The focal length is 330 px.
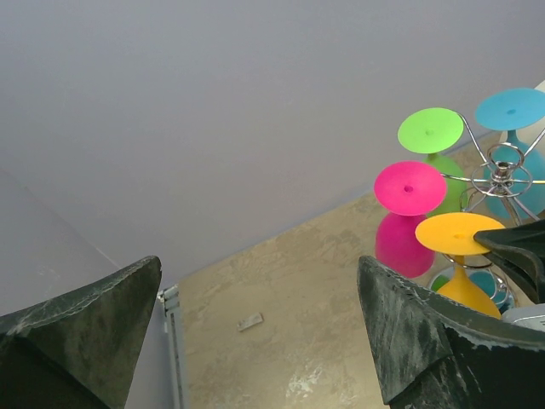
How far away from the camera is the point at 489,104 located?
413 millimetres

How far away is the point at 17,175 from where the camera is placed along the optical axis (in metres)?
0.558

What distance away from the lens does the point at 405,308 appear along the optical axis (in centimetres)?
9.6

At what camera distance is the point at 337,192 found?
2.660 ft

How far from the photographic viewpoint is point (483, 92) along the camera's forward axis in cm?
75.6

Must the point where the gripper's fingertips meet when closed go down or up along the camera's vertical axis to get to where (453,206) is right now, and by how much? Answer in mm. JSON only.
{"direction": "up", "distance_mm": 26}

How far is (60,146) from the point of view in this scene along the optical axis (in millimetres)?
551

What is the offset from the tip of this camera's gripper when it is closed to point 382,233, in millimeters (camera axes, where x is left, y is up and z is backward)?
(-150, -11, -296)

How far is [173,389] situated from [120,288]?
68.6 centimetres

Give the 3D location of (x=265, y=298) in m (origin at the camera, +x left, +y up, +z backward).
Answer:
(0.025, -0.199, -0.724)

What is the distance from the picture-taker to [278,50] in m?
0.564

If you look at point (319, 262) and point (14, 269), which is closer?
point (14, 269)

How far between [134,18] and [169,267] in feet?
1.759

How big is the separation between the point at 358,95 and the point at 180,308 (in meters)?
0.618

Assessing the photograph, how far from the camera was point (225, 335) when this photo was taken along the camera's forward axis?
0.697 metres

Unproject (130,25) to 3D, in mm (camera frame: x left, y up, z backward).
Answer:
(213, 266, -478)

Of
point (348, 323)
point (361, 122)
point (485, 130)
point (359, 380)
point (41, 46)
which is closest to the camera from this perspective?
point (41, 46)

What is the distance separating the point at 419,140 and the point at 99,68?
0.475 m

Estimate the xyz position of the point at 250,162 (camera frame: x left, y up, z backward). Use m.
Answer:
(0.054, 0.093, -0.686)

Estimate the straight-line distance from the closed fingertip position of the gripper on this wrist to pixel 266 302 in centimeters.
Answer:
59.8

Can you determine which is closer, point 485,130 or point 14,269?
point 14,269

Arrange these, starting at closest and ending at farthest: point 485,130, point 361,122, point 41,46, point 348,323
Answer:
point 41,46 < point 348,323 < point 361,122 < point 485,130

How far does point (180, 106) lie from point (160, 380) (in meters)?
0.549

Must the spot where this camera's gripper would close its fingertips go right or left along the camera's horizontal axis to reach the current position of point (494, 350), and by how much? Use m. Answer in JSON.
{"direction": "right", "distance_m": 0.047}

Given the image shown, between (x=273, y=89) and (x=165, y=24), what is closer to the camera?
(x=165, y=24)

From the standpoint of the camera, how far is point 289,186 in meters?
0.756

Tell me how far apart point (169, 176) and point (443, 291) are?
513 millimetres
